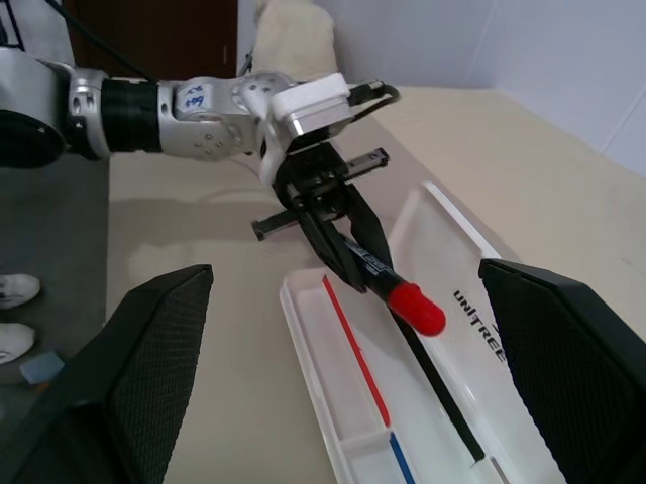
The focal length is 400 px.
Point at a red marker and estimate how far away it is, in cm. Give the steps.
Position in the image: (402, 296)
Endpoints: (355, 258), (443, 329)
Size in pixels = sqrt((443 - 355)**2 + (329 - 258)**2) = 113 px
Real size ~ 7.3 cm
Depth = focal length * real size / size in pixels = 400 * 7.3 / 113 = 25.8 cm
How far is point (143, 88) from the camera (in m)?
0.300
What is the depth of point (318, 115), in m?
0.236
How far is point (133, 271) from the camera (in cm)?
31.6
